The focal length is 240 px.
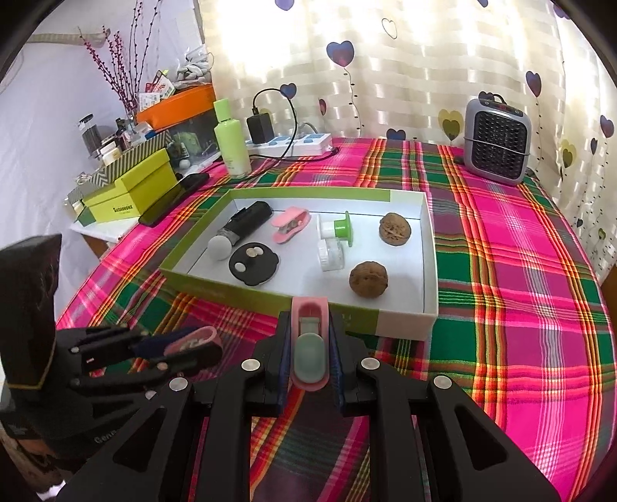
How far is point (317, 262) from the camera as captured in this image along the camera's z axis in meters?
0.221

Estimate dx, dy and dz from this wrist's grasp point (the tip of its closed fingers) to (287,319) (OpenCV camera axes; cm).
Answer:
(-1.0, -0.8, -1.8)

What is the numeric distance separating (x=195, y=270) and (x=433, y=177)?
354 millimetres

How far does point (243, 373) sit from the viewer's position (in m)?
0.074

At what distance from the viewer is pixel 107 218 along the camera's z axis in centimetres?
44.9

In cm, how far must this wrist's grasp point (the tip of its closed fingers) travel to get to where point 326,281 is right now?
7.9

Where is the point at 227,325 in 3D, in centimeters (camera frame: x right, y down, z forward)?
(-6.8, 5.6, 18.8)

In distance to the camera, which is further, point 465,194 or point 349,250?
point 465,194

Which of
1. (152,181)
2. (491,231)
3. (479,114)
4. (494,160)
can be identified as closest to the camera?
(491,231)

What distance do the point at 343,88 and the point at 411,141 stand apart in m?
0.197

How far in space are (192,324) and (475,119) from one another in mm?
454

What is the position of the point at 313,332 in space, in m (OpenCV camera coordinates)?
(0.003, 0.034, 0.107)

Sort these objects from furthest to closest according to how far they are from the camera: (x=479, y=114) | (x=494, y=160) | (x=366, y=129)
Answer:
(x=366, y=129), (x=494, y=160), (x=479, y=114)

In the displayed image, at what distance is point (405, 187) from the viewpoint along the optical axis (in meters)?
0.295

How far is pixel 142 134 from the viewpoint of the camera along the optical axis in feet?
1.611

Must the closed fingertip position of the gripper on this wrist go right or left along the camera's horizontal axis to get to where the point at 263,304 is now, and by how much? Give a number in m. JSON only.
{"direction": "left", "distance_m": 0.034}

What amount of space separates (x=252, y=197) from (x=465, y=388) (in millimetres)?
300

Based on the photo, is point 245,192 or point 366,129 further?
point 366,129

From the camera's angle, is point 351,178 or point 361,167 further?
point 361,167

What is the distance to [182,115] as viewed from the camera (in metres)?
0.466

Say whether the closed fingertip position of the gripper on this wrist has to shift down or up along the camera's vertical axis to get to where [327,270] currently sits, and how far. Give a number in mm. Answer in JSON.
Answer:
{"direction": "up", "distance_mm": 27}

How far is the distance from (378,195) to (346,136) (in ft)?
1.202

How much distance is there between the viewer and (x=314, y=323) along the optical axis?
0.109m

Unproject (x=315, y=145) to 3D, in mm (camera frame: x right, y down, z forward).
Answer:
(16, -216, 417)

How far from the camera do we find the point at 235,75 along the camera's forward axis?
1.591 feet

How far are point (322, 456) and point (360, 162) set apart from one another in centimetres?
40.3

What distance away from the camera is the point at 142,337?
13.9 cm
